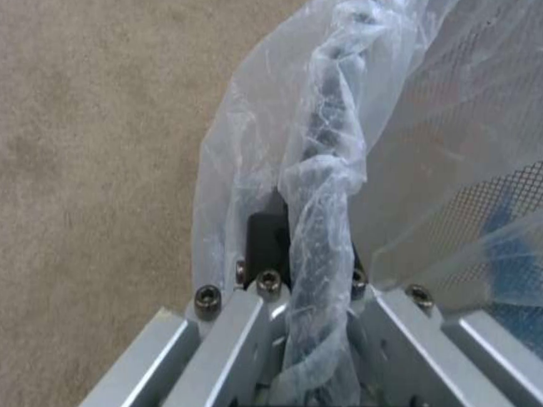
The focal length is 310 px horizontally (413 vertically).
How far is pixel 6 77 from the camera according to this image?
1.431 ft

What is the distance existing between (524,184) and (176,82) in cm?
43.9

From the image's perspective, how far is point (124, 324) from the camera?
1.119ft

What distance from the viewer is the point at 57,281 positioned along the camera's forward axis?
34.6cm

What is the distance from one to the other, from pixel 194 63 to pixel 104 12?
17.3 centimetres

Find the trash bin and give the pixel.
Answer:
(314, 170)

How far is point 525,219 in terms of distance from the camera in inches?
7.40

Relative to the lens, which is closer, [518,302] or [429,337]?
[429,337]

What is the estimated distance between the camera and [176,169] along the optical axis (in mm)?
422

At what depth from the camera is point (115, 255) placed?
1.205 feet

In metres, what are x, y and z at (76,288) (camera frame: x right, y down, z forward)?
(-0.227, 0.075, 0.346)

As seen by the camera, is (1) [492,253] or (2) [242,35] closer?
(1) [492,253]

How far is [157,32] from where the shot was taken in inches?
20.13

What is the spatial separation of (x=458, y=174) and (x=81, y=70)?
50.6 cm

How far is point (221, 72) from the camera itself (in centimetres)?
49.9

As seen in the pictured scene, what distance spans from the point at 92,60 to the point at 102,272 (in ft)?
0.880

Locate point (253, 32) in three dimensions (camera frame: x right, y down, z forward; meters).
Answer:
(-0.031, -0.228, 0.544)

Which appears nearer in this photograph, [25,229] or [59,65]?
[25,229]
